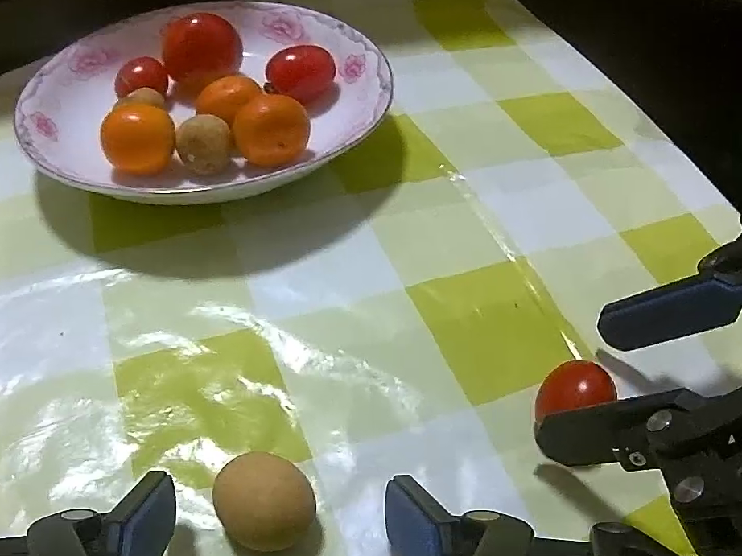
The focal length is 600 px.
- Would turning the camera to the left make the glossy green-and-white checked cloth at (204, 305) drift toward the edge of the frame?
= no
- If you walked around to the far side and faced the camera, would the tan round fruit at (263, 501) be on your right or left relative to the red tomato at (575, 388)?
= right
- Trimming the picture strip by strip from its bottom, does the red tomato at (575, 388) survive longer than the tan round fruit at (263, 501)?
= yes
